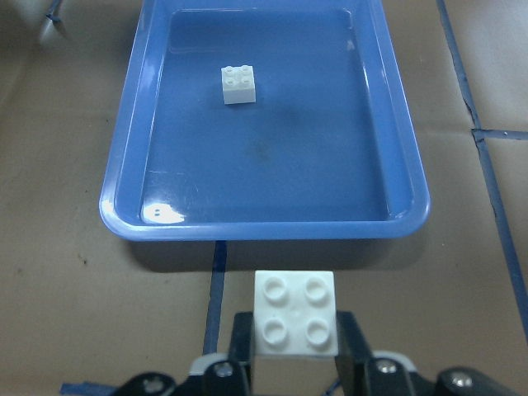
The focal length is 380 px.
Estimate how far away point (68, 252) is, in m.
0.315
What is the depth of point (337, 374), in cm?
26.9
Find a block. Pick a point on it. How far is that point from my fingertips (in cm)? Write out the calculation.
Where the fingertips would meet: pixel (293, 336), depth ≈ 16.0 cm
Block: pixel (294, 309), depth ≈ 14.7 cm
Forward = object depth - fingertip depth = 14.7 - 16.0 = -1.3 cm
Right of the fingertips ≈ -0.1 cm
Down from the fingertips ≈ -1.5 cm
Total distance = √(forward² + right² + down²) = √((-1.3)² + (-0.1)² + (-1.5)²) = 2.0 cm
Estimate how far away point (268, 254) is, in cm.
31.2
